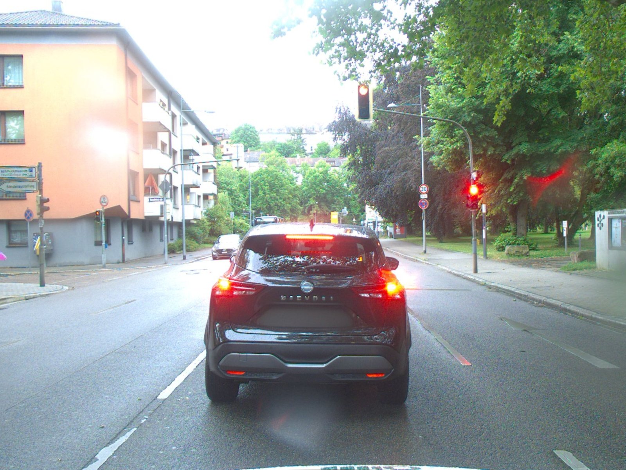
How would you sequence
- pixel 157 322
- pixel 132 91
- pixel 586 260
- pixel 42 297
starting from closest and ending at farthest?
pixel 157 322
pixel 42 297
pixel 586 260
pixel 132 91

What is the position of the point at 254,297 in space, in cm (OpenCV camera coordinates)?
(-48, 48, 513)

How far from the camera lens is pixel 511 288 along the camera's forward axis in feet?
55.9

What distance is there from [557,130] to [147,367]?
3173 centimetres

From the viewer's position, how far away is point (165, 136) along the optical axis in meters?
46.3

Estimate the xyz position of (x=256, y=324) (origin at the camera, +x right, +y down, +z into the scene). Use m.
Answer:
(-0.46, 0.69, 5.16)

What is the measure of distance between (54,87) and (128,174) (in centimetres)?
564

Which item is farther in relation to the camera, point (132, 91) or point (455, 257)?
point (132, 91)

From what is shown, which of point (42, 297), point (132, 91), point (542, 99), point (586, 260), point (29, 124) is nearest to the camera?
point (42, 297)

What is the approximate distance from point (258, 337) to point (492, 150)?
28902 millimetres

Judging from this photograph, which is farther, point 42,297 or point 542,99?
point 542,99

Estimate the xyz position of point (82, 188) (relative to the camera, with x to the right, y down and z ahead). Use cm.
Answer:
(-1210, -232, 3373)

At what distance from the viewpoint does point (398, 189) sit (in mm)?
51009

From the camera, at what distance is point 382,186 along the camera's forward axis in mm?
55990

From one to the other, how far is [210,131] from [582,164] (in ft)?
144

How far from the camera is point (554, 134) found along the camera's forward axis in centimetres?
3197

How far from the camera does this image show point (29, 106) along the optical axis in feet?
110

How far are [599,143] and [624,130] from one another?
2.54m

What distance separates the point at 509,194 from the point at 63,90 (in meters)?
24.3

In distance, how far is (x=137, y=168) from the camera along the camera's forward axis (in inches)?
1487

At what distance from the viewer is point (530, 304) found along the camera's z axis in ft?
46.1

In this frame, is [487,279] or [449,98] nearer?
[487,279]

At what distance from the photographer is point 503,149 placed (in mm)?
32621
